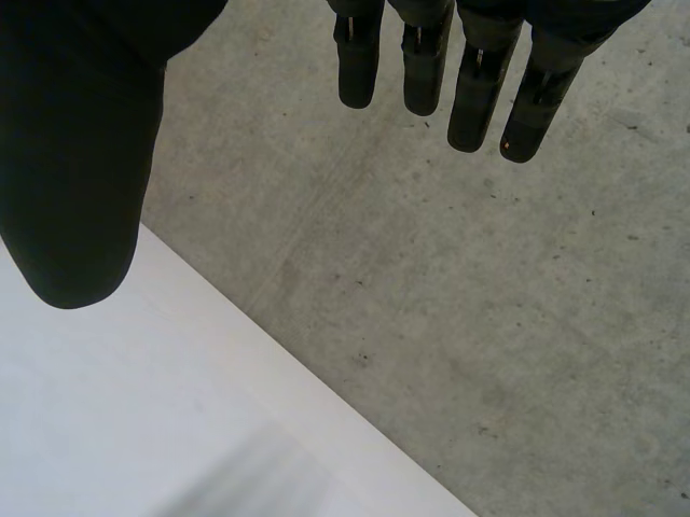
[INFO] depth reading for the spot at (x=162, y=265): 71 centimeters
[INFO] measured distance the spot at (x=650, y=459) to the spot at (x=666, y=35): 56 centimeters
[INFO] the spot at (x=650, y=459) observed depth: 55 centimeters
[INFO] distance camera to the spot at (x=481, y=476): 62 centimeters
[INFO] the spot at (x=666, y=35) depth from viewpoint: 55 centimeters
[INFO] the spot at (x=617, y=368) distance from viewpoint: 56 centimeters
